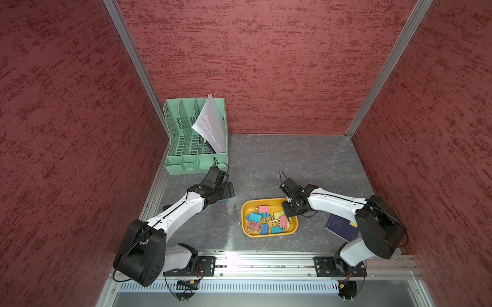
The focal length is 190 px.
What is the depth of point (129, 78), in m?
0.851
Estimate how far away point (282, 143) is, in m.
1.195
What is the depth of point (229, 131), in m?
1.261
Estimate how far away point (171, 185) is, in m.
0.992
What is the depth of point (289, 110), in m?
1.120
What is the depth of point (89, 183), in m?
0.640
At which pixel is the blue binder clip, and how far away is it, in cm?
(264, 227), 83.5 cm
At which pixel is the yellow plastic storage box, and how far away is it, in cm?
(260, 217), 83.8 cm
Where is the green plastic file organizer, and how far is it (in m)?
(197, 128), 0.901 m
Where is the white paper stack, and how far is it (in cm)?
(210, 124), 95.8 cm
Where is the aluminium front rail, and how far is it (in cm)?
(290, 266), 76.9 cm
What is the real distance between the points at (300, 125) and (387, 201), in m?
0.627
